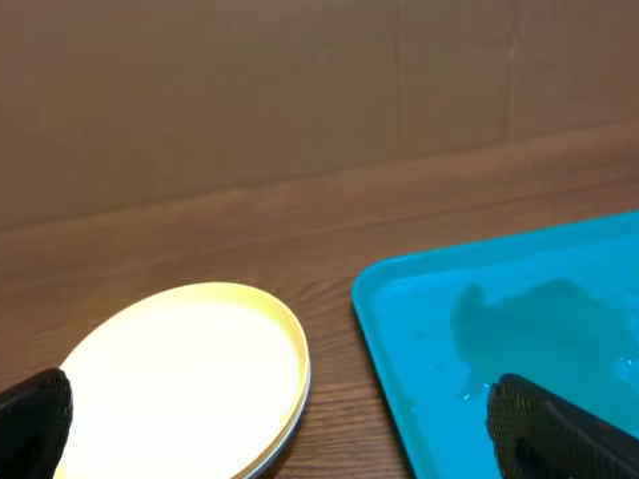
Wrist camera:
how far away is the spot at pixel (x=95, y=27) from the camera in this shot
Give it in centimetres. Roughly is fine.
49cm

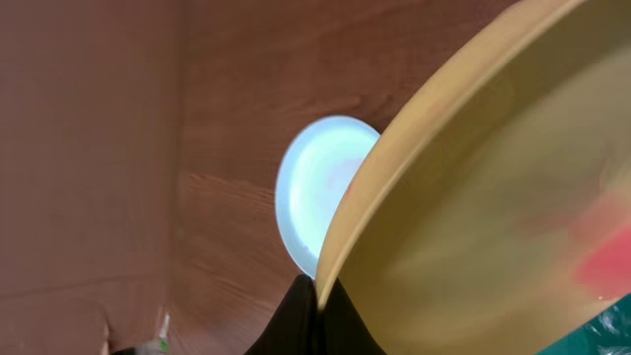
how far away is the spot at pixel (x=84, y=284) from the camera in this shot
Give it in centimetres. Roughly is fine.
59cm

